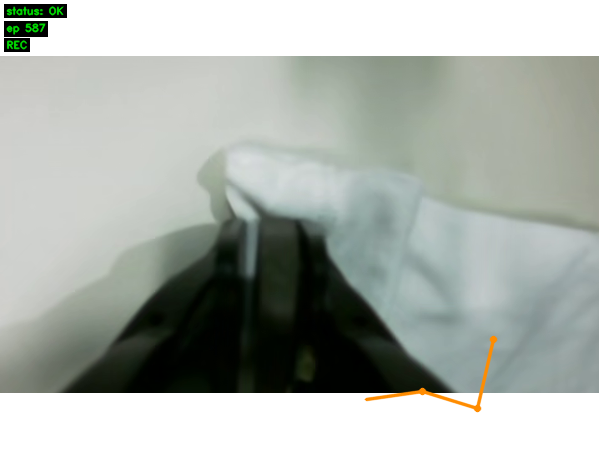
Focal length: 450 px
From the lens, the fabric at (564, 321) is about 157 millimetres away.
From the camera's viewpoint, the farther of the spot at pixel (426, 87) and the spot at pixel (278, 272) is the spot at pixel (426, 87).
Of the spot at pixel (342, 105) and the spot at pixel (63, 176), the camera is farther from the spot at pixel (342, 105).
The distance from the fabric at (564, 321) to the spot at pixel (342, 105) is 105 millimetres.
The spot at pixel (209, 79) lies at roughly 123 millimetres from the camera.
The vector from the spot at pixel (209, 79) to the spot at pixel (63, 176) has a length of 45 millimetres.
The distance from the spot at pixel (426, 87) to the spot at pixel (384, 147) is 23 millimetres.
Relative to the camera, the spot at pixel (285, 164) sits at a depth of 128 millimetres.
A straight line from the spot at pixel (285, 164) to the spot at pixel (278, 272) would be 39 millimetres long.
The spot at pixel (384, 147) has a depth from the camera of 140 millimetres.
